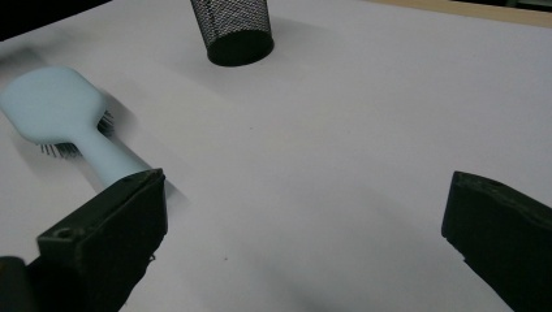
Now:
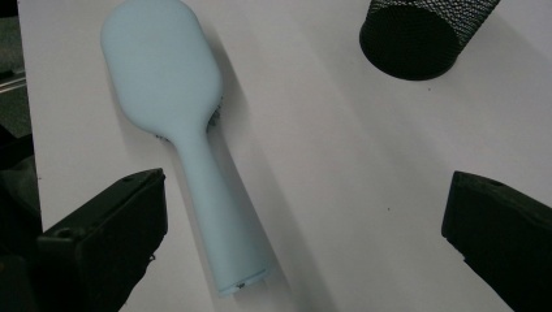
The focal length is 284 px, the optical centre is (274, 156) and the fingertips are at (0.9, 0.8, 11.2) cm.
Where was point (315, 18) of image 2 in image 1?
[175, 59]
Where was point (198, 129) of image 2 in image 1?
[89, 125]
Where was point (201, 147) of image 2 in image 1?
[95, 135]
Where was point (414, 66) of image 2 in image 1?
[245, 54]
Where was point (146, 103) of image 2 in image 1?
[42, 123]
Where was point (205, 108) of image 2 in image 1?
[91, 112]
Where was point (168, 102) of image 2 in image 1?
[60, 116]
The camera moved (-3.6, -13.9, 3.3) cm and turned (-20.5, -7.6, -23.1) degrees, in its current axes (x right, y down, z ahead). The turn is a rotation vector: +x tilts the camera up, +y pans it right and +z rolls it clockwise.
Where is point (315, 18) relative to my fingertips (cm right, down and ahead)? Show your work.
Match in image 1: (175, 59)
Lens distortion: small
Corrected for the turn = (175, 59) rotated by (20.5, 7.6, 23.1) degrees = (274, -102)
Disparity in y = -102 - 18 = -120 px
Pixels from centre = -102 - 156 = -258 px
Depth = (focal length · move down - pixels from centre · move ahead) / disparity = (284 · (-13.9) - (-258) · 3.3) / (-120) = (-3947.6 - (-851.4)) / (-120) = -3096.2 / (-120) = 25.8 cm
Right of the camera ≈ 3.7 cm
Down from the camera ≈ -12.7 cm
Offset = (right, down, depth) - fingertips = (3.7, -12.7, 25.8) - (0.9, 0.8, 11.2) = (2.8, -13.5, 14.6) cm
Would the fingertips close on that exact spot? no
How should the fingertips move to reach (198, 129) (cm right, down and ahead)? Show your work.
Match in image 1: (89, 125)
Lens distortion: small
Corrected for the turn = (89, 125) rotated by (20.5, 7.6, 23.1) degrees = (164, -50)
Disparity in y = -50 - 129 = -179 px
Pixels from centre = -50 - 156 = -206 px
Depth = (focal length · move down - pixels from centre · move ahead) / disparity = (284 · (-13.9) - (-206) · 3.3) / (-179) = (-3947.6 - (-679.8)) / (-179) = -3267.8 / (-179) = 18.3 cm
Right of the camera = (x - centre x) · depth / focal length = (198 - 274) · 18.3 / 284 = -4.9 cm
Down from the camera = (y - centre y) · depth / focal length = (129 - 156) · 18.3 / 284 = -1.7 cm
Offset = (right, down, depth) - fingertips = (-4.9, -1.7, 18.3) - (0.9, 0.8, 11.2) = (-5.8, -2.5, 7.1) cm
Would the fingertips close on that exact spot? no
